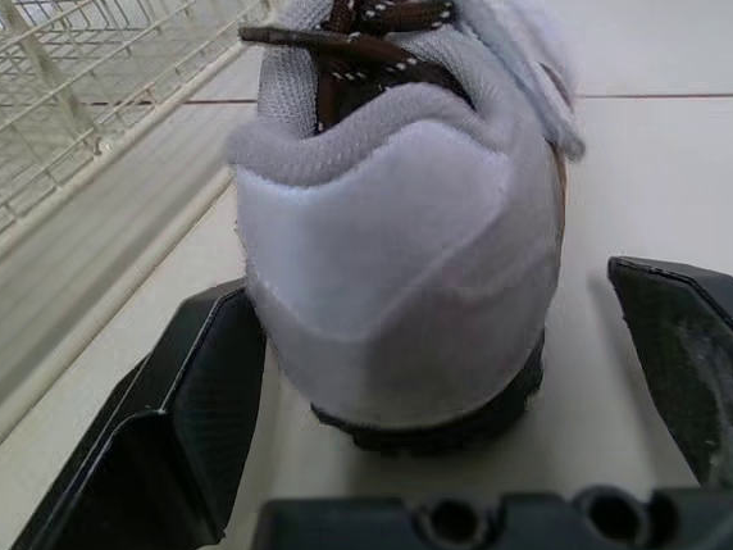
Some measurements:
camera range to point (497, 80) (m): 0.073
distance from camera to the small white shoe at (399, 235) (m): 0.060
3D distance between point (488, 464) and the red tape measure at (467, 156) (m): Not in this picture
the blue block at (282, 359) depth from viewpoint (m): Blue block not visible
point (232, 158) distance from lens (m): 0.072
